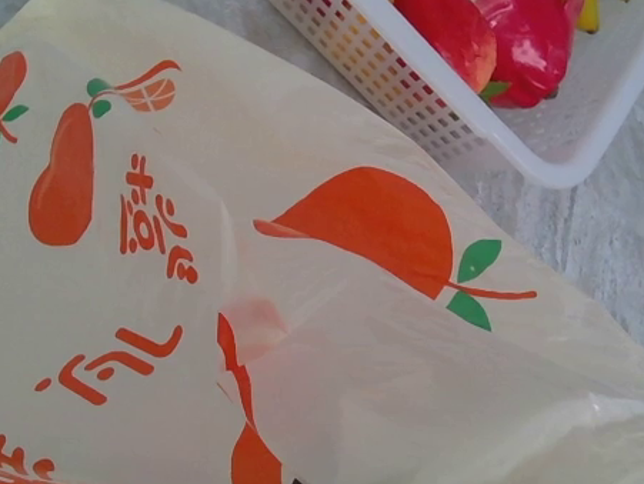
- Estimate how far from the lens the plastic bag seen at (166, 349) is. In cm, please.
- 22.5 cm
- Estimate the distance from the camera to point (6, 172). In cm, please.
- 25.9 cm
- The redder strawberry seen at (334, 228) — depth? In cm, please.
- no redder strawberry visible
- how far away is point (593, 163) from the camera in this shot
In cm, please.
- 30.9 cm
